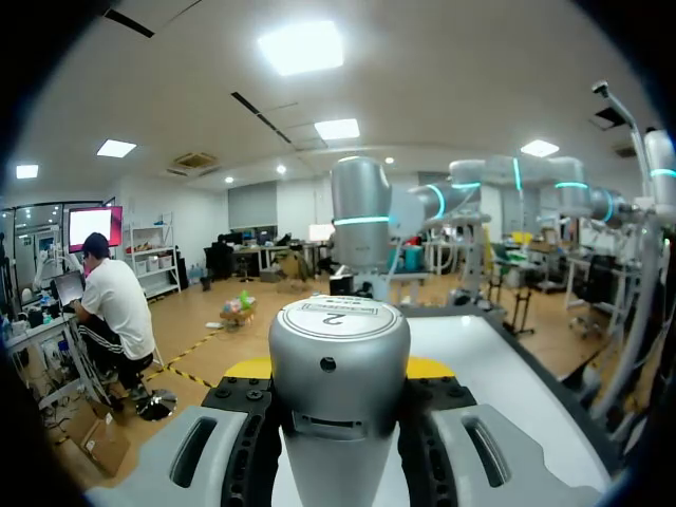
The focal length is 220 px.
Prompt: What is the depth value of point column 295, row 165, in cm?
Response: 438.2 centimetres

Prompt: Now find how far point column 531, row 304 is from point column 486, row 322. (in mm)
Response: 2929 millimetres

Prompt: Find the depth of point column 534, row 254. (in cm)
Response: 305.4 centimetres

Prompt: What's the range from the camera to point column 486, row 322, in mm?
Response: 630 millimetres

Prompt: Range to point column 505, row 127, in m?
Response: 2.200 metres

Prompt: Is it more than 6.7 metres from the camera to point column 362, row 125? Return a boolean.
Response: False

